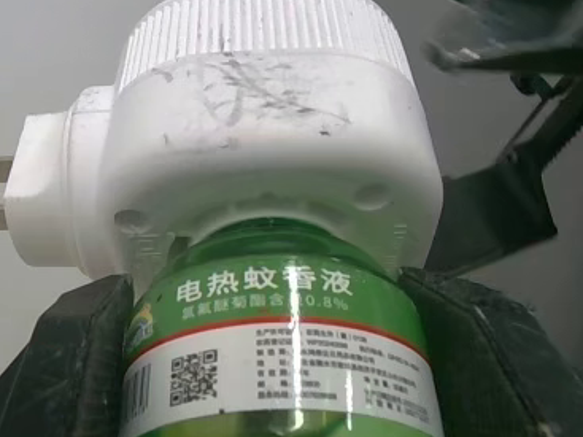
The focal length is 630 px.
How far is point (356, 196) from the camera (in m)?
0.087
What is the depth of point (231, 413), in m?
0.064
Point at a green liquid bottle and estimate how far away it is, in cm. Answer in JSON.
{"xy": [281, 421], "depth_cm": 6.3}
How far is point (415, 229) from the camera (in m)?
0.096
